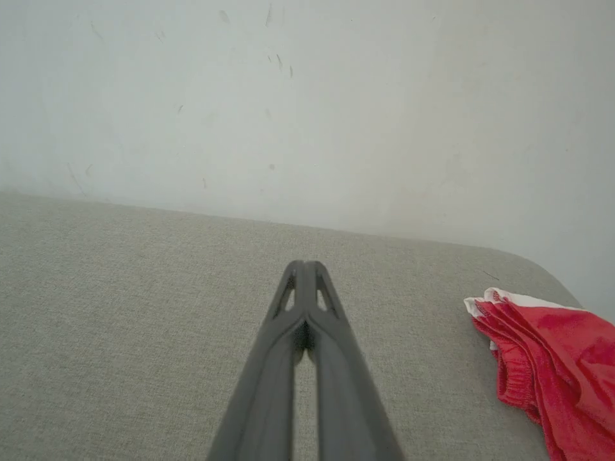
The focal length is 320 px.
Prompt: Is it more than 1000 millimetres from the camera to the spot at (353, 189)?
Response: No.

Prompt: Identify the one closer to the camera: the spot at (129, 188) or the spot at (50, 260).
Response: The spot at (50, 260) is the nearer one.

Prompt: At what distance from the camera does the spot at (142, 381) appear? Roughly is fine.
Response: Depth: 219 millimetres.

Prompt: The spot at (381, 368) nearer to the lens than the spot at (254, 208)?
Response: Yes.

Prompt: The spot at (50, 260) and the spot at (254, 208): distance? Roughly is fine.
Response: It comes to 333 millimetres.

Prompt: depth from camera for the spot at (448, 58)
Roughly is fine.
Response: Somewhere near 460 millimetres.

